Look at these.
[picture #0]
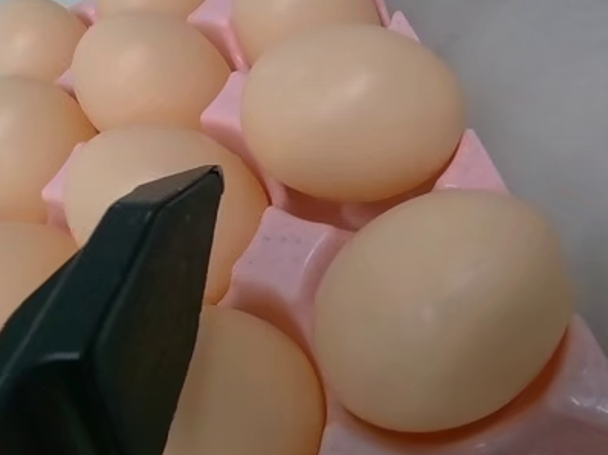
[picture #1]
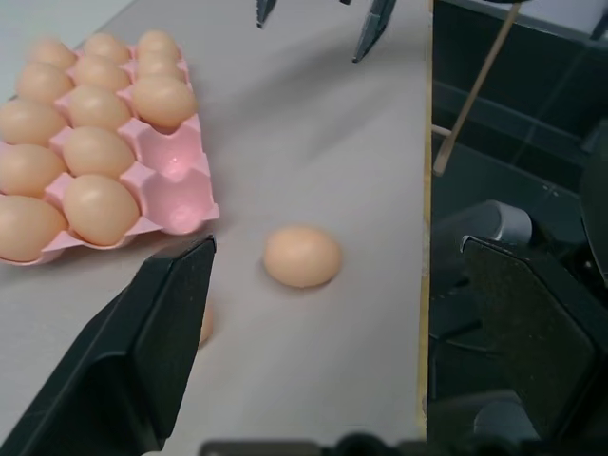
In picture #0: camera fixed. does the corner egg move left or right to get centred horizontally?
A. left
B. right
A
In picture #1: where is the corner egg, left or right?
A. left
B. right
A
